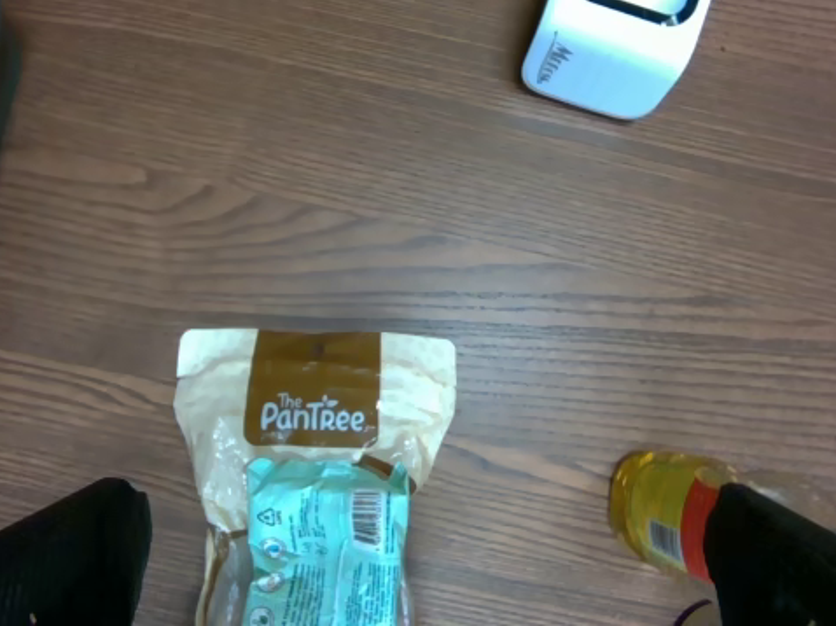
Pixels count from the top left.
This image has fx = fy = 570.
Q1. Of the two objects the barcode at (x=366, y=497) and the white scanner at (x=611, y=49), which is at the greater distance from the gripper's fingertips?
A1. the white scanner

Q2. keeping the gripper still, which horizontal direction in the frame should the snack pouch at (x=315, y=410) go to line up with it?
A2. right

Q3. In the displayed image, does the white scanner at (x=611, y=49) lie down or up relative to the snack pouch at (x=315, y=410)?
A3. up

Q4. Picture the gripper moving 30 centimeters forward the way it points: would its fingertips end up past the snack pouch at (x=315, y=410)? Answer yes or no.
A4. yes

